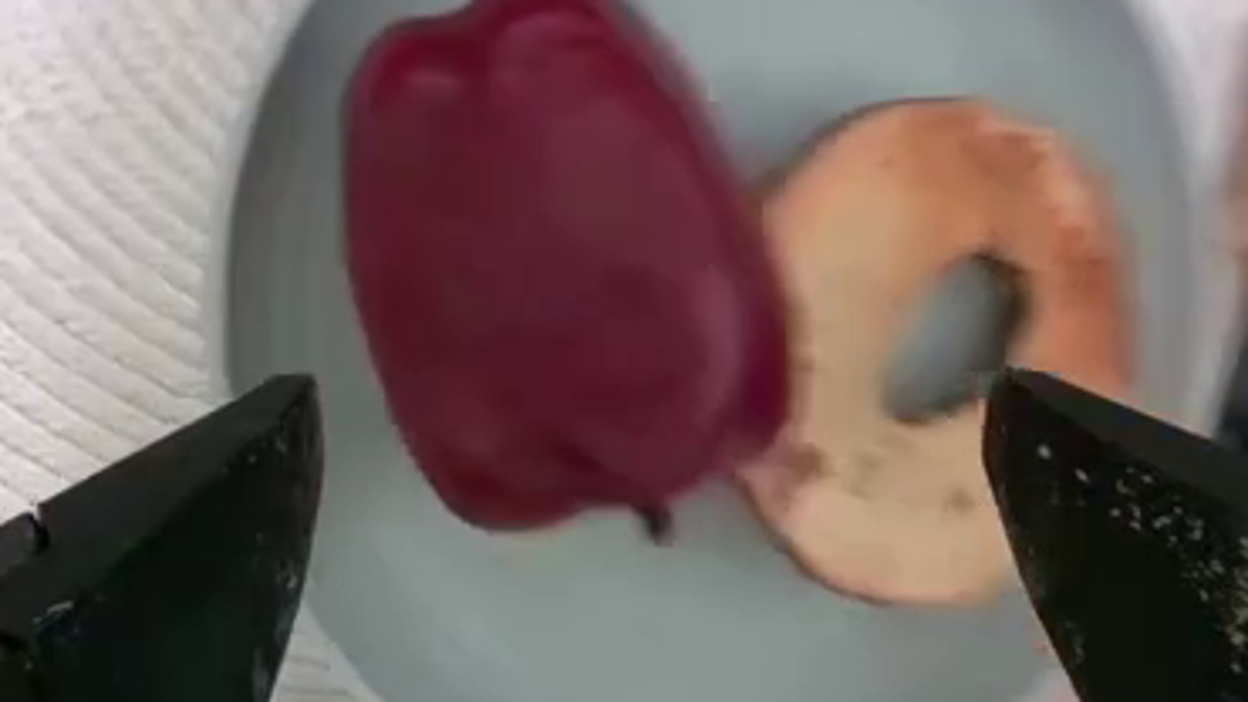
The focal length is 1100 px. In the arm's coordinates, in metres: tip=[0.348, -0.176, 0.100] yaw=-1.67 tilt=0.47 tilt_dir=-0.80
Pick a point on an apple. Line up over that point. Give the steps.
Apple: at (564, 258)
Spot straight below the gripper: (521, 367)
Offset right in the picture ~ 0.006 m
Offset up in the picture ~ 0.016 m
Picture right, in the arm's axes = (cos(yaw), sin(yaw)) = (cos(-1.67), sin(-1.67)) = (-0.099, -0.995)
Picture up, in the arm's axes = (-sin(yaw), cos(yaw)) = (0.995, -0.099)
Move = offset right * picture right + offset up * picture up = 0.006 * (-0.099, -0.995) + 0.016 * (0.995, -0.099) = (0.015, -0.008) m
Target = tip + move = (0.348, -0.176) + (0.015, -0.008) = (0.363, -0.184) m
Distance to move = sqrt(0.015**2 + (-0.008)**2) = 0.017 m
Lined up to begin with (within 0.02 m)? 0.017 < 0.02, so yes
